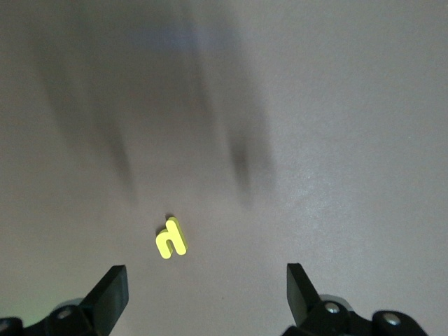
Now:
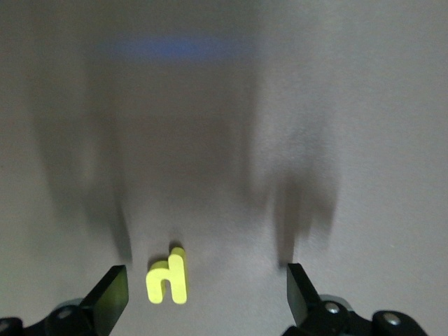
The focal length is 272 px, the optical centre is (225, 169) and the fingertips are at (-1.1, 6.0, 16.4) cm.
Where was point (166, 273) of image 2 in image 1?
[168, 235]
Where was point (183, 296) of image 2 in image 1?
[183, 249]
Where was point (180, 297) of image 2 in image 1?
[181, 250]
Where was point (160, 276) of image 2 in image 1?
[165, 238]
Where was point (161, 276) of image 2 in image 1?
[165, 238]
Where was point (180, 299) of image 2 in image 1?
[182, 251]
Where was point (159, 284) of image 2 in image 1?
[165, 243]
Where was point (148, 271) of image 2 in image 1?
[156, 236]
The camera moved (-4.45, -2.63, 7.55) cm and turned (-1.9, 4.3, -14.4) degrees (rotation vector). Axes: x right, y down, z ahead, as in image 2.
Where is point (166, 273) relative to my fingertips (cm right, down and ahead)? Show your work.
Same point in image 1: (168, 235)
Lens distortion: small
Corrected for the turn = (168, 235) rotated by (1.9, -4.3, 14.4) degrees = (133, 208)
Parallax in y = 208 - 273 = -65 px
Pixels from centre = 208 - 169 = 39 px
Depth = (focal length * move down - pixels from centre * move ahead) / parallax = (272 * (-2.63) - 39 * 7.55) / (-65) = (-715.36 - 294.45) / (-65) = -1009.81 / (-65) = 15.5 cm
Right of the camera = (x - centre x) * depth / focal length = (166 - 225) * 15.5 / 272 = -3.4 cm
Down from the camera = (y - centre y) * depth / focal length = (273 - 169) * 15.5 / 272 = 5.9 cm
From the fingertips = (right, down, depth) - fingertips = (-3.4, 5.9, 15.5) - (-1.1, 6.0, 16.4) = (-2.3, -0.1, -0.9) cm
Would closing now pinch that exact spot? maybe
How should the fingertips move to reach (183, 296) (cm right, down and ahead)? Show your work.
Same point in image 1: (183, 249)
Lens distortion: small
Corrected for the turn = (183, 249) rotated by (1.9, -4.3, 14.4) degrees = (145, 225)
Parallax in y = 225 - 296 = -71 px
Pixels from centre = 225 - 169 = 56 px
Depth = (focal length * move down - pixels from centre * move ahead) / parallax = (272 * (-2.63) - 56 * 7.55) / (-71) = (-715.36 - 422.8) / (-71) = -1138.16 / (-71) = 16.0 cm
Right of the camera = (x - centre x) * depth / focal length = (183 - 225) * 16.0 / 272 = -2.5 cm
Down from the camera = (y - centre y) * depth / focal length = (296 - 169) * 16.0 / 272 = 7.5 cm
From the fingertips = (right, down, depth) - fingertips = (-2.5, 7.5, 16.0) - (-1.1, 6.0, 16.4) = (-1.4, 1.5, -0.4) cm
Would closing now pinch that exact spot? maybe
